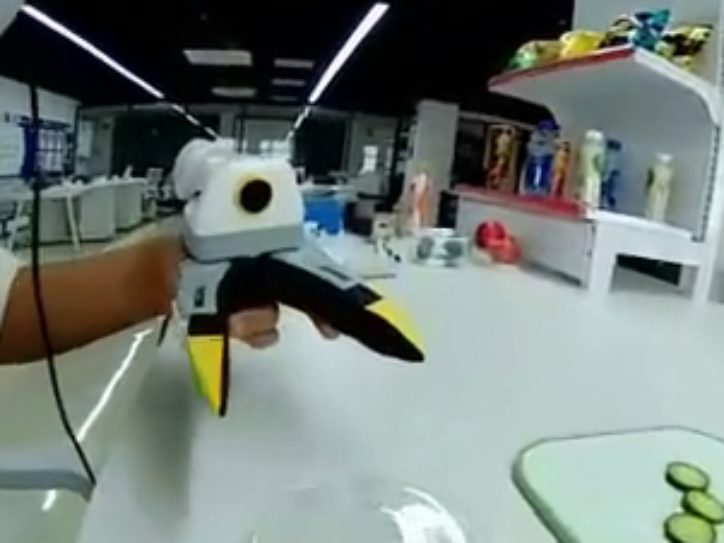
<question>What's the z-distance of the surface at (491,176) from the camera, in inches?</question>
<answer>59.2</answer>
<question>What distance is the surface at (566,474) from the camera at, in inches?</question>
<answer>10.9</answer>
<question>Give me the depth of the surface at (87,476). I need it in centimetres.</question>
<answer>40.6</answer>
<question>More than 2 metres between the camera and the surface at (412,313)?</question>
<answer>no</answer>
